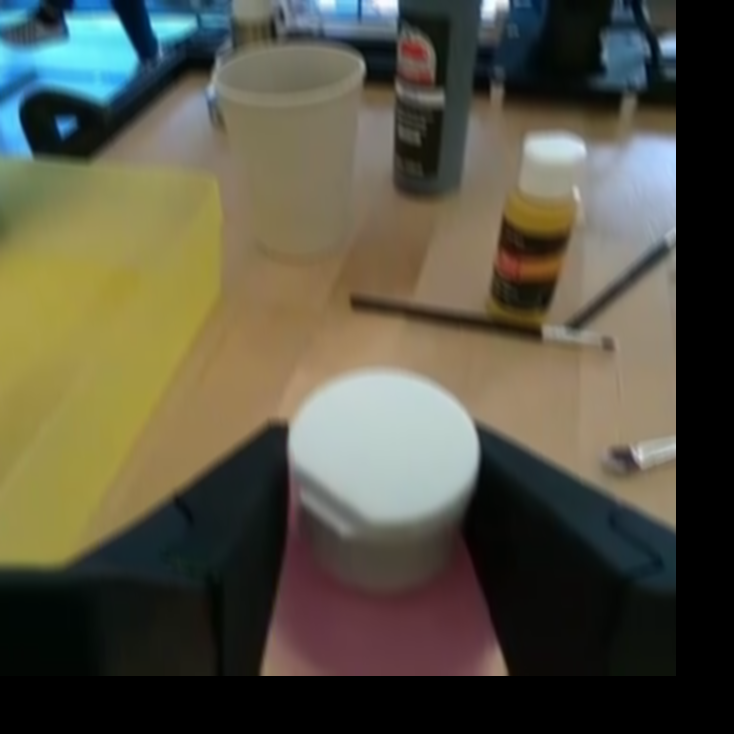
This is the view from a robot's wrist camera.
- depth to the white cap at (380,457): 9cm
